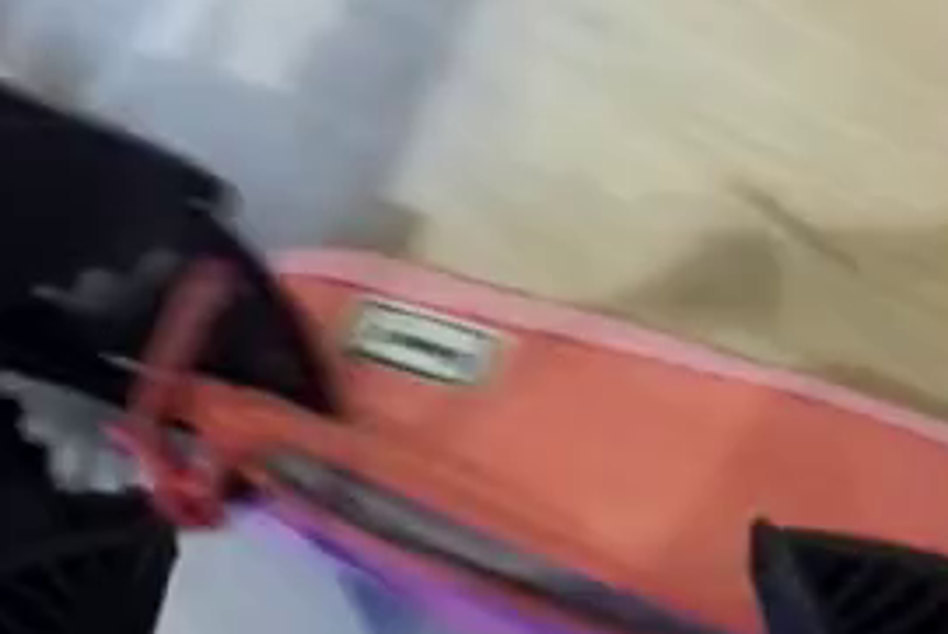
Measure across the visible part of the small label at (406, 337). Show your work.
True size ≈ 3.3 cm
Edges: (355, 322), (492, 364)
Size in pixels = √((492 - 355)² + (364 - 322)²) = 143 px
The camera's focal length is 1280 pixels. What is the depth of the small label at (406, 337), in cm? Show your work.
Distance from the camera = focal length · true size / size in pixels = 1280 · 3.3 / 143 = 29.5 cm
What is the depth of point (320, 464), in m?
0.26
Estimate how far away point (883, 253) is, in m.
0.32
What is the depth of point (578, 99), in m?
0.33
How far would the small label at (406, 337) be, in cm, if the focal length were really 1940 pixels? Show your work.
Distance from the camera = focal length · true size / size in pixels = 1940 · 3.3 / 143 = 44.8 cm
